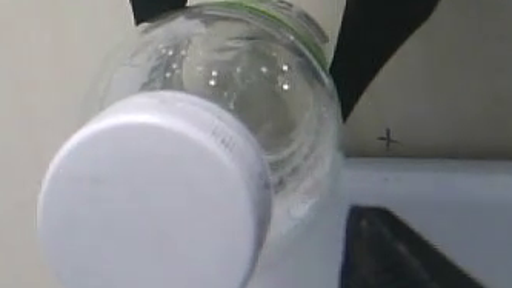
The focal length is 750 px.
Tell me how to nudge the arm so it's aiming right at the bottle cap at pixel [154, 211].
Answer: Left by 0.003 m and up by 0.005 m
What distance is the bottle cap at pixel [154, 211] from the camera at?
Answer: Approximately 0.123 m
